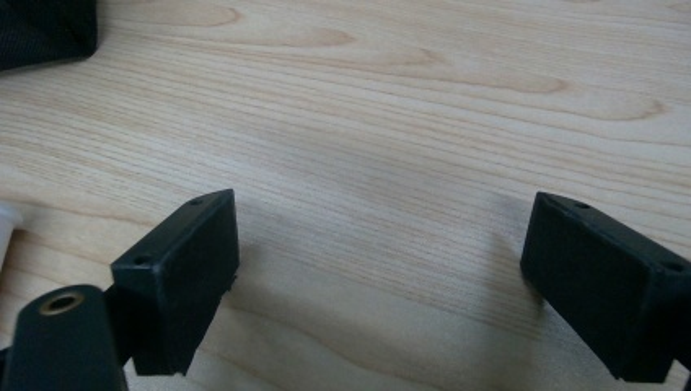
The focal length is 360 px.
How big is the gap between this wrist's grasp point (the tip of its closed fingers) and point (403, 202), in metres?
0.011

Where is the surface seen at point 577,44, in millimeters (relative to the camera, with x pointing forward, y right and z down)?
(141, 93, -60)

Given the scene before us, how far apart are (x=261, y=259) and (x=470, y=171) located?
7.0 centimetres

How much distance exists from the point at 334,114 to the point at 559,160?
77 mm

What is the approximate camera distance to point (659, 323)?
5.6 centimetres

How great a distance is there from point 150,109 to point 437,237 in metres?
0.109

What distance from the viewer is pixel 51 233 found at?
10.5cm

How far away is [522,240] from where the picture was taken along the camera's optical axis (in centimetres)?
10.3

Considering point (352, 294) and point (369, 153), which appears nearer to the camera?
point (352, 294)

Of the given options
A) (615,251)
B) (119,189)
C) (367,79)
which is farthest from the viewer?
(367,79)

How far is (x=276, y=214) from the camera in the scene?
108 mm

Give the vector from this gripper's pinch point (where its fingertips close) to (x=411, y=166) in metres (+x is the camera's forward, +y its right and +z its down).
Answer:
(0.003, 0.013, -0.016)

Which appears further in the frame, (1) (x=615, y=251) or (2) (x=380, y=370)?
(2) (x=380, y=370)

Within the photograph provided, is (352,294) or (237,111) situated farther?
(237,111)

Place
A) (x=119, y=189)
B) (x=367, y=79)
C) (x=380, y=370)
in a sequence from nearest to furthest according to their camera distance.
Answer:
(x=380, y=370), (x=119, y=189), (x=367, y=79)

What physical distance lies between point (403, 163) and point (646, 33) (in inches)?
4.76

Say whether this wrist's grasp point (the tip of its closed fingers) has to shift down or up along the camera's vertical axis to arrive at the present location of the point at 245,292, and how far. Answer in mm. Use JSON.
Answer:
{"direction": "down", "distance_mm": 20}

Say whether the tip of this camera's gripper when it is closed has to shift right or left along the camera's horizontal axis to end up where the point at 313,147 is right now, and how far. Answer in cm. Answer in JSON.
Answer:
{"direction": "left", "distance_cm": 1.9}

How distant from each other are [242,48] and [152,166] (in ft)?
0.198

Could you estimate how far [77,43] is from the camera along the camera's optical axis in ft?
0.448

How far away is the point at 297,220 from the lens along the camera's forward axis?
107mm

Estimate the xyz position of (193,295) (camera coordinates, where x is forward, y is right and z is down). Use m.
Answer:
(0.068, -0.029, 0.019)

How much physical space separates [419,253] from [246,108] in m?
0.078

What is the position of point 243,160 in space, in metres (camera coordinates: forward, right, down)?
(0.117, -0.033, -0.011)

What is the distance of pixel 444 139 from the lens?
0.120 meters

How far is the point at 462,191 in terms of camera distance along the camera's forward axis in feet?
0.364

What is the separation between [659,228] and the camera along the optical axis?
10.5 cm
